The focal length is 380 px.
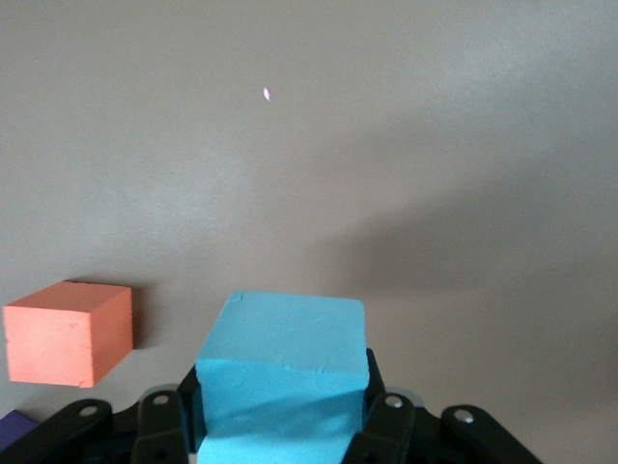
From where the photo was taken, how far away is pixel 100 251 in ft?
1.04

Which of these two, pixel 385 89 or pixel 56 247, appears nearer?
pixel 385 89

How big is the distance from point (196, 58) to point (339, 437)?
0.908ft

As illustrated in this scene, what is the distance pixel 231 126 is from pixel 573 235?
29.1 cm

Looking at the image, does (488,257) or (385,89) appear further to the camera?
(488,257)

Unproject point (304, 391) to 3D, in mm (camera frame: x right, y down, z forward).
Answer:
(-3, 55, 132)

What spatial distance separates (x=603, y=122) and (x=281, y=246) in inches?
10.61

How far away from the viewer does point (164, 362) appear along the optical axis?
0.33m

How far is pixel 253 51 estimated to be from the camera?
0.932 feet

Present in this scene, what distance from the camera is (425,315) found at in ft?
1.05

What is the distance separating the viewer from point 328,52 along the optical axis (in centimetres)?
28.3

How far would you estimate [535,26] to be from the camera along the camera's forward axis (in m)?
0.28

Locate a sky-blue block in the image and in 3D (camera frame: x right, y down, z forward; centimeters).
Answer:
(284, 372), at (-1.0, 4.8, 13.1)

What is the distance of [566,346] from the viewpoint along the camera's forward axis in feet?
1.05

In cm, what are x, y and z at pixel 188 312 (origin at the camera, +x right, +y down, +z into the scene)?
(-10.7, 6.6, 32.5)

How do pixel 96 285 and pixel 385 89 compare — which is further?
pixel 96 285

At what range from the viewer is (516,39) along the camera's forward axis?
278 mm

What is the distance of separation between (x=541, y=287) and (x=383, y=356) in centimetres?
14.4
